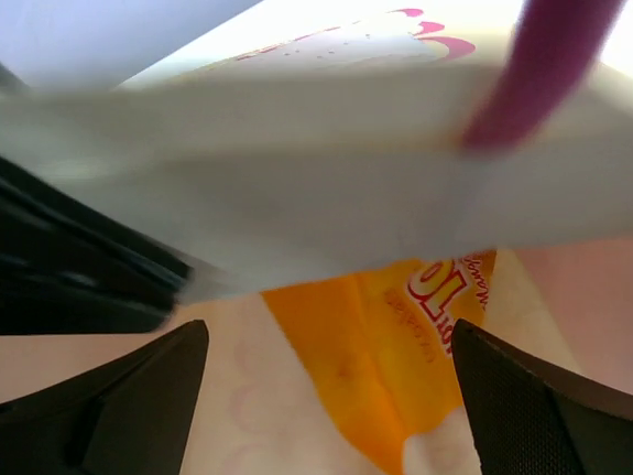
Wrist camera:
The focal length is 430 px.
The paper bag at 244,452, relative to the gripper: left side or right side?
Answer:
Left.
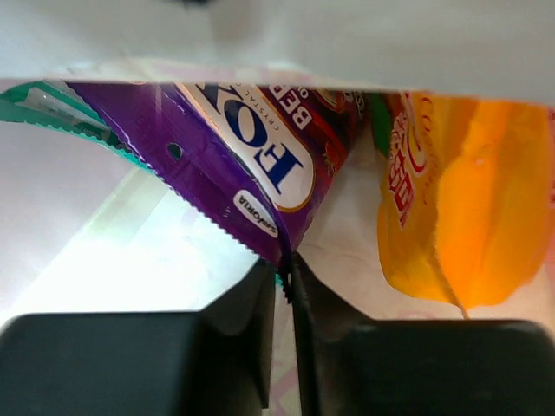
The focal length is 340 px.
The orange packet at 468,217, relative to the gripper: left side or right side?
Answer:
Right.
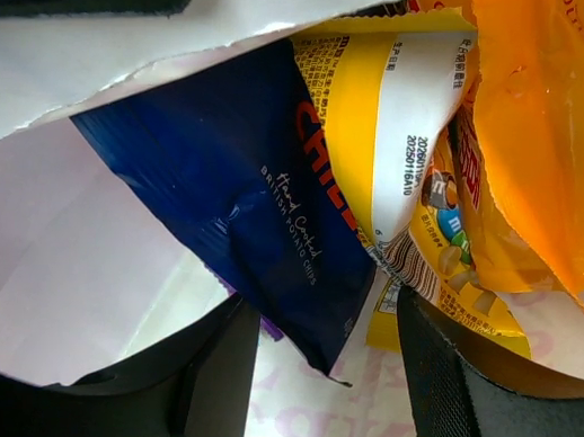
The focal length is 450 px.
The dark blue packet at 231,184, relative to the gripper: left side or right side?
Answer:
Left.
